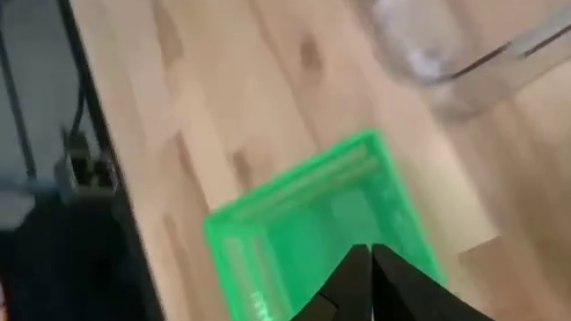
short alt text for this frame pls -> Blurry wrist-camera view of a wooden tabletop
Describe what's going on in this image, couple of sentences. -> A tilted, motion-blurred view looks down at a light wood surface with a bright green open container on it and a clear container near the top right. Dark gripper parts poke in at the bottom, and past the table edge on the left there's a dark, cluttered area with a cable.
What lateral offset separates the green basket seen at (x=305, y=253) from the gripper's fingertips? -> Roughly 3.7 cm to the left for the green basket seen at (x=305, y=253).
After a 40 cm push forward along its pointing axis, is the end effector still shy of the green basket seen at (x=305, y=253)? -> No.
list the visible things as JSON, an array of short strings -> ["wooden tabletop", "green open container", "clear container", "black gripper parts", "dark cable"]
